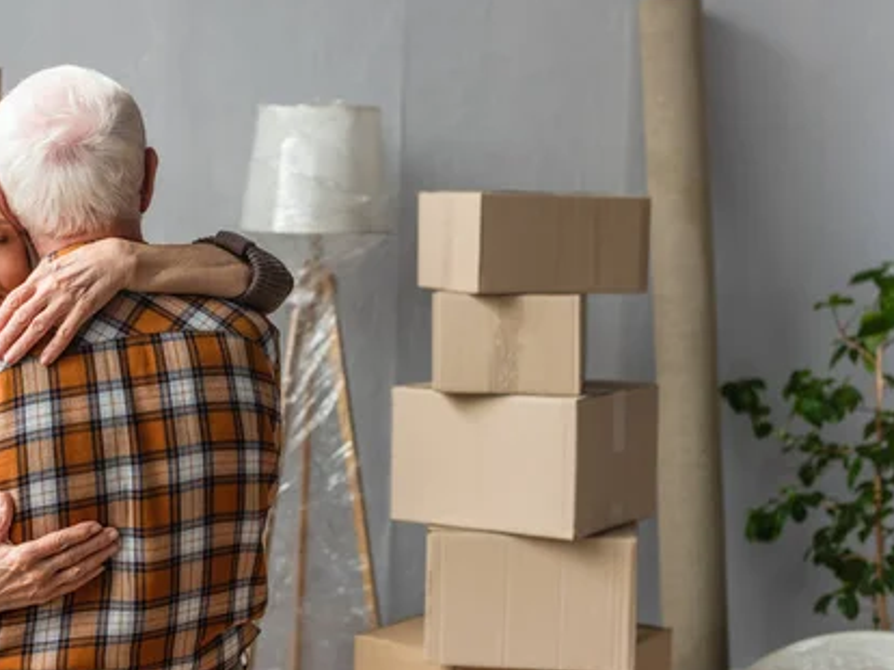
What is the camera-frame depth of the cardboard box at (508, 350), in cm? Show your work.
Edges: (431, 342), (584, 345)
Real span parallel to the image plane ≈ 26.7 cm
Span in pixels = √((584 − 431)² + (345 − 342)²) = 153 px
Focal length ≈ 1760 px
Depth = focal length × real span ÷ span in pixels = 1760 × 26.7 ÷ 153 = 307.1 cm
